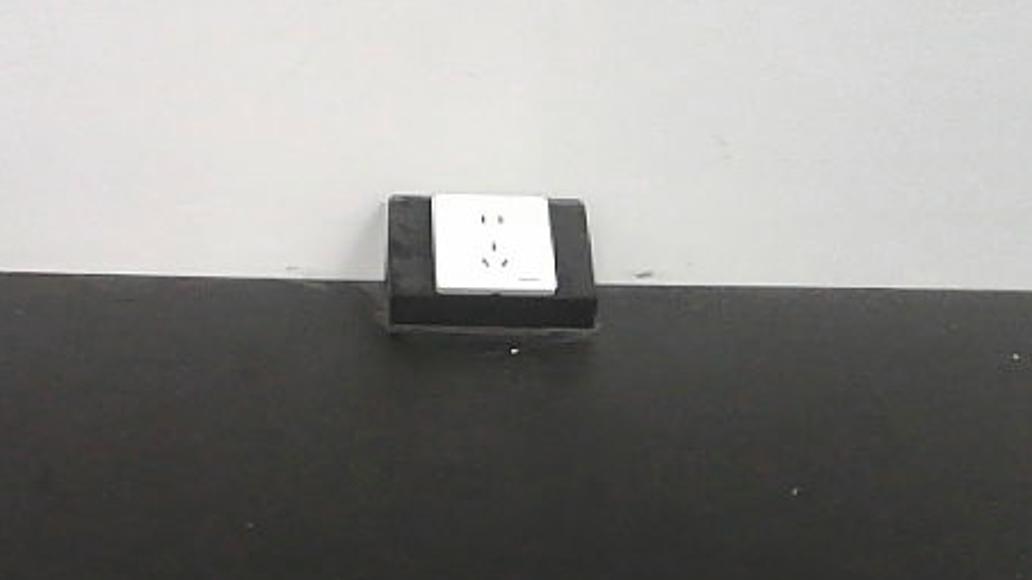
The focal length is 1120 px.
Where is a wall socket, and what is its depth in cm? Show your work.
Location: (489, 240)
Endpoints: (434, 244), (551, 244)
Span in pixels = 551 - 434 = 117 px
Real span ≈ 8.4 cm
Depth = focal length · real span / span in pixels = 1120 · 8.4 / 117 = 80.4 cm
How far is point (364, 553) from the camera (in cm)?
54.5
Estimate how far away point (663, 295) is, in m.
0.862
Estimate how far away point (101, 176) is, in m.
0.831
